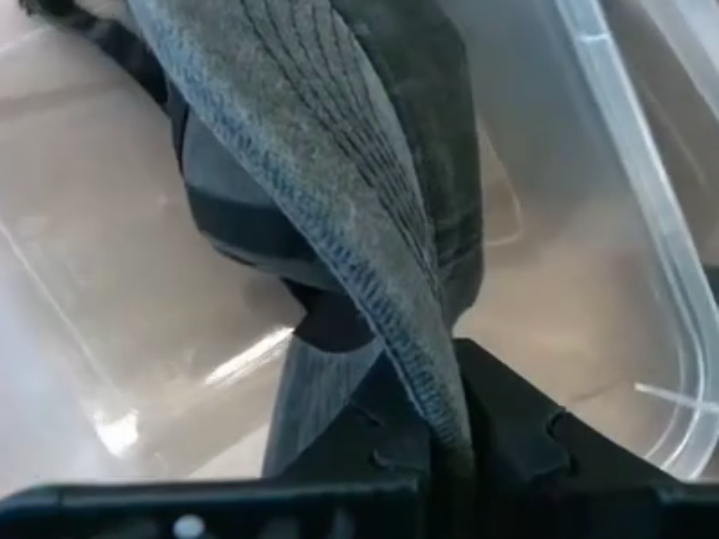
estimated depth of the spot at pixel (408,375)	7.8 cm
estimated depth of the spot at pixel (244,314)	26.9 cm
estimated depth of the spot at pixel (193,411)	26.2 cm
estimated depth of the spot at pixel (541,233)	32.0 cm
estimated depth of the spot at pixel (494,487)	7.2 cm
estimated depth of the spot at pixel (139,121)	25.1 cm
